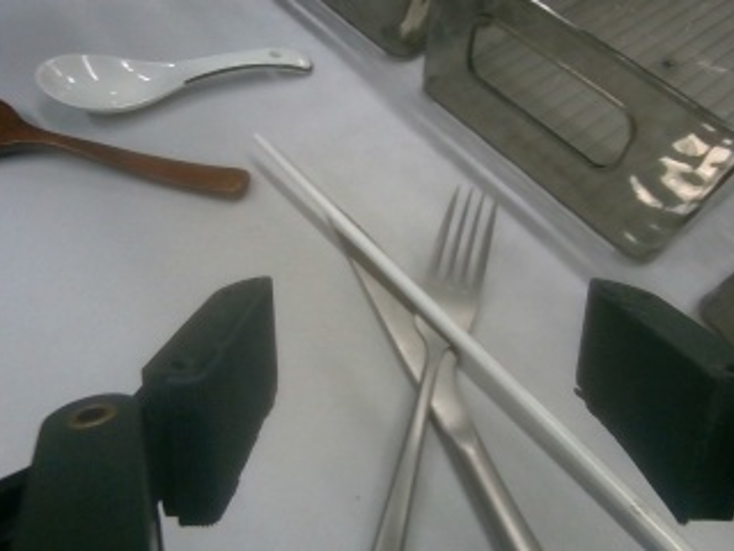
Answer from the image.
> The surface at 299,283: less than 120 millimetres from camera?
No
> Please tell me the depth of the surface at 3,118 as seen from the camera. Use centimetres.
24.5 centimetres
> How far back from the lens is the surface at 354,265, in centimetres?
21.5 centimetres
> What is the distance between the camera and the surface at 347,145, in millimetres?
252 millimetres
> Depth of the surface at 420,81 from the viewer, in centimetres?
27.7 centimetres
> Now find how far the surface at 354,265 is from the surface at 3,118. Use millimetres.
188 millimetres
